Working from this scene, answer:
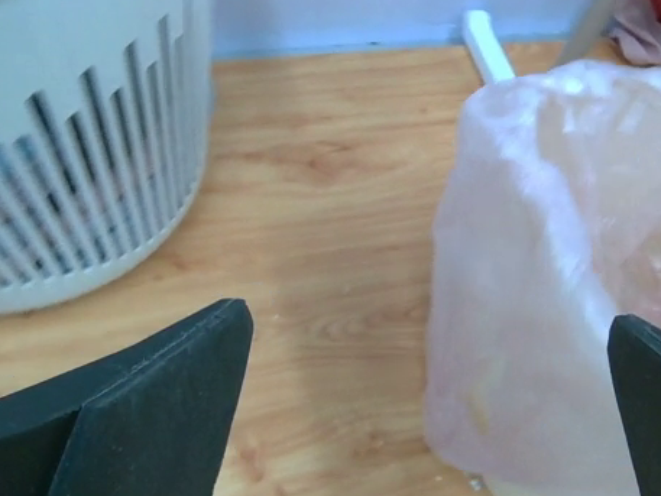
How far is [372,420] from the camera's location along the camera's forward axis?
0.49m

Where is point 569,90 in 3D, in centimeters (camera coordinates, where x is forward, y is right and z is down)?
(31.1, 12.5, -8.3)

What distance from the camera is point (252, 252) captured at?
56.3cm

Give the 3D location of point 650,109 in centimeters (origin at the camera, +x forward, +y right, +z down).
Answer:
(32.9, 18.0, -7.9)

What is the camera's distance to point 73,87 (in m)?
0.33

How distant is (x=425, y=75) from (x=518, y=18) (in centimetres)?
16.2

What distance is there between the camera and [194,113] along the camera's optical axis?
0.47 meters

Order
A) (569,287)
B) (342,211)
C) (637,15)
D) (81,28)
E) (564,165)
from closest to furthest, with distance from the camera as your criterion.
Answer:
1. (569,287)
2. (81,28)
3. (564,165)
4. (342,211)
5. (637,15)

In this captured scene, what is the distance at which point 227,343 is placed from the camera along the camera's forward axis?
141 mm

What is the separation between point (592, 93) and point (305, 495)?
33.6cm

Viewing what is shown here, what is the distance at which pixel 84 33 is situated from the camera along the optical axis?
0.31m

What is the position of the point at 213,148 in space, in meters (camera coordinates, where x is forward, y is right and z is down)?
(0.623, -0.109, -0.096)

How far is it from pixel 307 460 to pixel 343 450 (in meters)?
0.03

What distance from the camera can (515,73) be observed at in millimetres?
713

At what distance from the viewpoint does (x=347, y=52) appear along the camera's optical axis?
706 millimetres

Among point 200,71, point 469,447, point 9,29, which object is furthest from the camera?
point 200,71

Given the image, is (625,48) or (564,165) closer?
(564,165)

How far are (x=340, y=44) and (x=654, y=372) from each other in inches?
26.44

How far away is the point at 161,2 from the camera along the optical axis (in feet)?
1.15

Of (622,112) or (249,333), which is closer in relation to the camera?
(249,333)

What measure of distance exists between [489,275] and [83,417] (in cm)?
25.7

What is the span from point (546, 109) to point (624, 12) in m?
0.52

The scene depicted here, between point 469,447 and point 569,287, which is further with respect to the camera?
point 469,447
